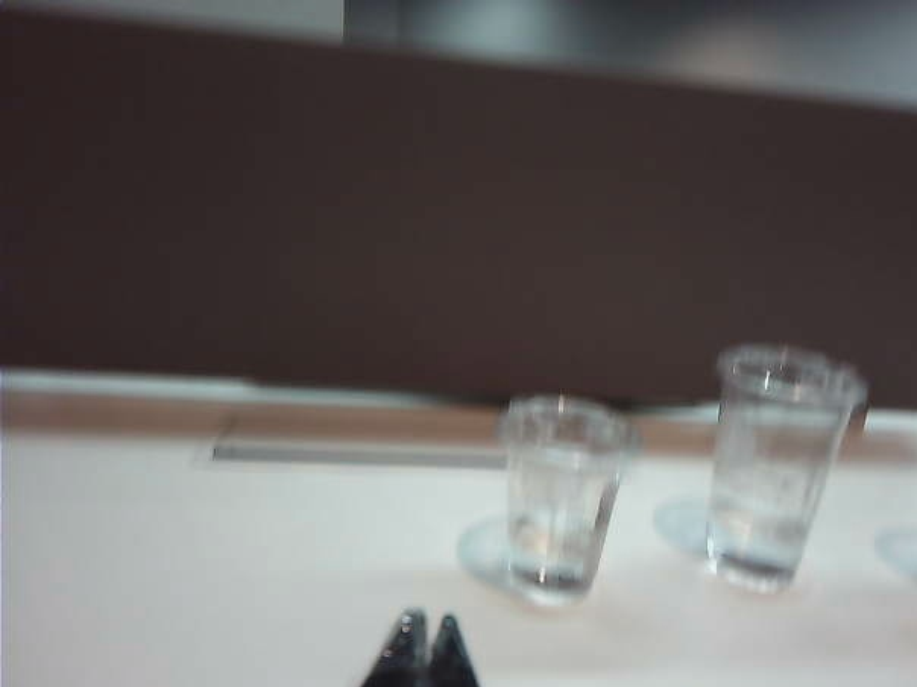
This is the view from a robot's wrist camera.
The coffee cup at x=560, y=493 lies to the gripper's right.
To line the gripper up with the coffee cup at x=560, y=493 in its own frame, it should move 46 millimeters to the right and 203 millimeters down.
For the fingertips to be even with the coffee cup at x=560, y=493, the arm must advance 278 millimeters.
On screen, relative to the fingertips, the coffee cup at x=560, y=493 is higher.
